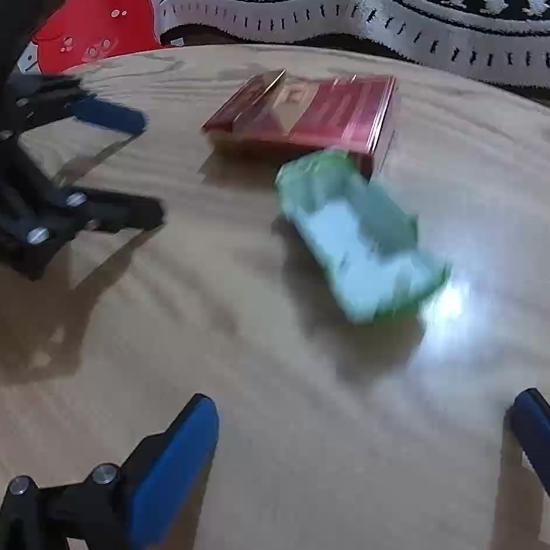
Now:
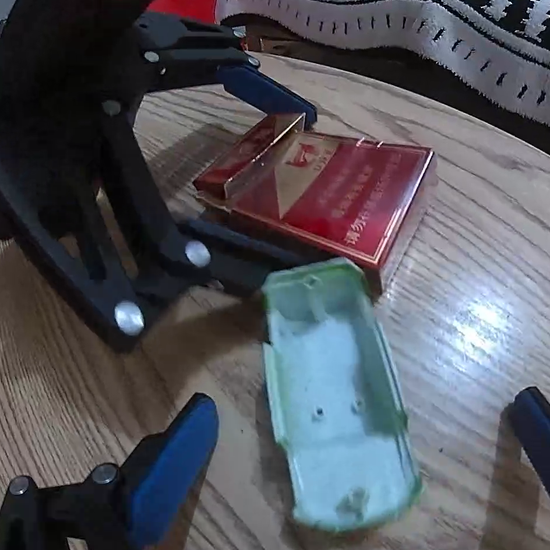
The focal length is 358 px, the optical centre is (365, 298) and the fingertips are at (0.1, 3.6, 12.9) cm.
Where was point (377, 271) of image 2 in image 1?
[369, 158]
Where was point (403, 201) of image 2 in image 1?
[380, 111]
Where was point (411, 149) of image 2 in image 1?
[378, 79]
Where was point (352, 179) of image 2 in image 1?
[336, 104]
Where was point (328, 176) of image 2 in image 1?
[316, 105]
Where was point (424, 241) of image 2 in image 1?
[398, 149]
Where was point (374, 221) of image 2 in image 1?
[360, 127]
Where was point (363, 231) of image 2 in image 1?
[354, 134]
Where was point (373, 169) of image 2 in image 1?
[351, 96]
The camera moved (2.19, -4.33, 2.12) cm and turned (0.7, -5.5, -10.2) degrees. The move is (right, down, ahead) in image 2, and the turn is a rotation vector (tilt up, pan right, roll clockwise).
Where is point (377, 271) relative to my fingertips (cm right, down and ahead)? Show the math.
Match in image 1: (369, 158)
Lens distortion: too large to triangulate
Depth ≈ 11.3 cm
Right of the camera = (x − centre x) × depth / focal length = (377 − 365) × 11.3 / 358 = 0.4 cm
Down from the camera = (y − centre y) × depth / focal length = (271 − 298) × 11.3 / 358 = -0.9 cm
From the fingertips = (right, down, depth) − fingertips = (0.4, -0.9, 11.3) − (0.1, 3.6, 12.9) = (0.3, -4.5, -1.6) cm
Between the fingers? no
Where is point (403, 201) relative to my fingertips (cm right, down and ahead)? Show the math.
Match in image 1: (380, 111)
Lens distortion: too large to triangulate
Depth ≈ 12.0 cm
Right of the camera = (x − centre x) × depth / focal length = (403 − 365) × 12.0 / 358 = 1.3 cm
Down from the camera = (y − centre y) × depth / focal length = (201 − 298) × 12.0 / 358 = -3.3 cm
From the fingertips = (right, down, depth) − fingertips = (1.3, -3.3, 12.0) − (0.1, 3.6, 12.9) = (1.2, -6.9, -0.9) cm
Between the fingers? no
